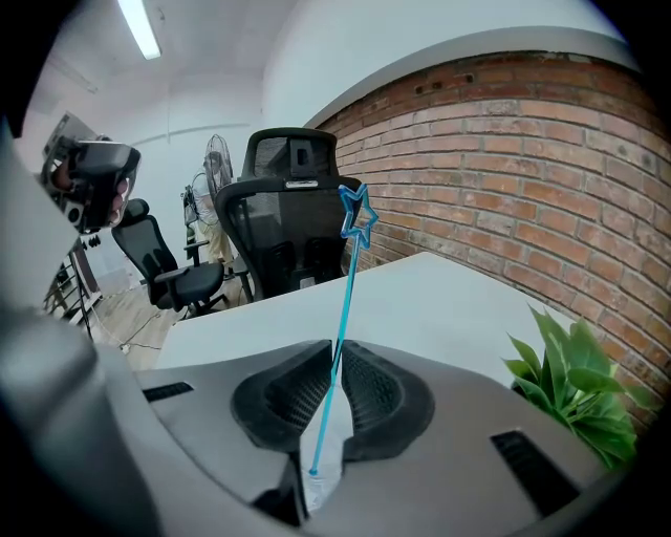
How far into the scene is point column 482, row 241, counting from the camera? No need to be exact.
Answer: approx. 15 in
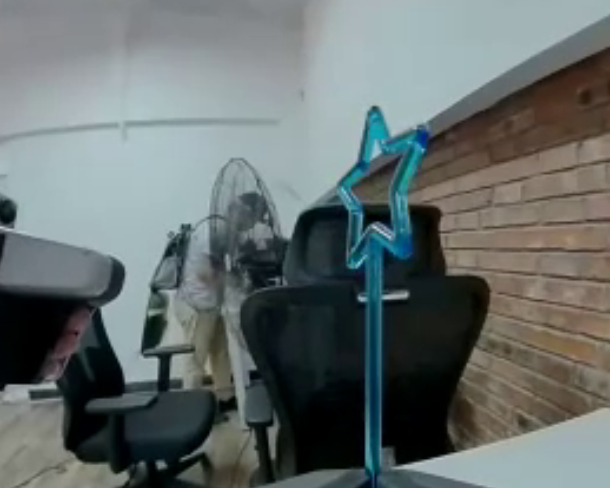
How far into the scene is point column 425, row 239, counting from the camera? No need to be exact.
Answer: approx. 28 in
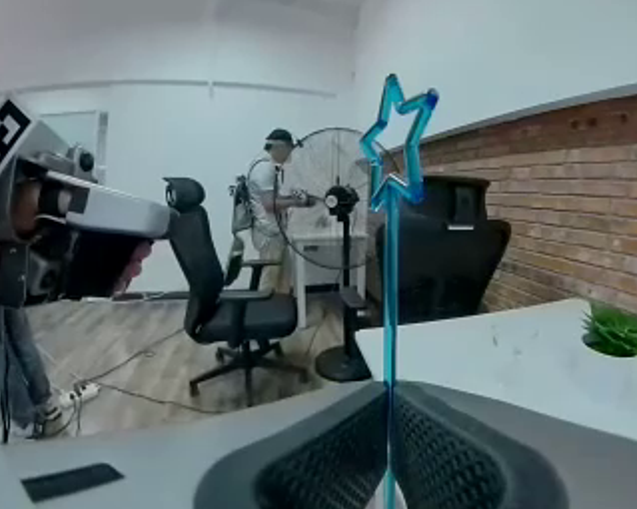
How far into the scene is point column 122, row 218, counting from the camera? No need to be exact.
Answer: approx. 9 in
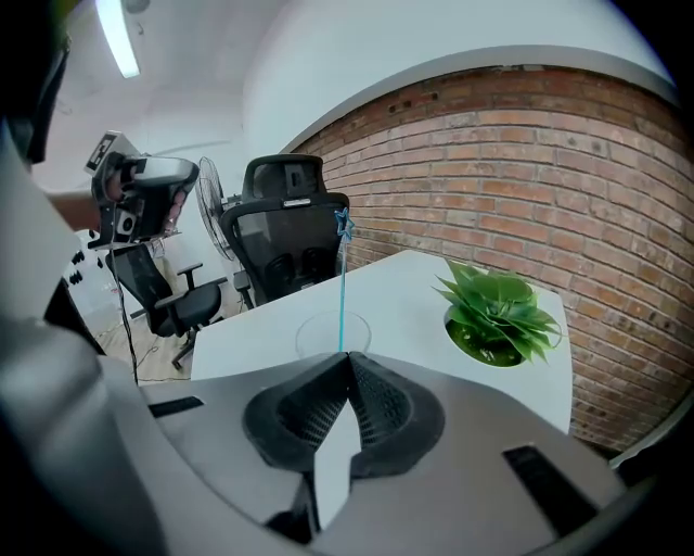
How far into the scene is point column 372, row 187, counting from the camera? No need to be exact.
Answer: approx. 30 in
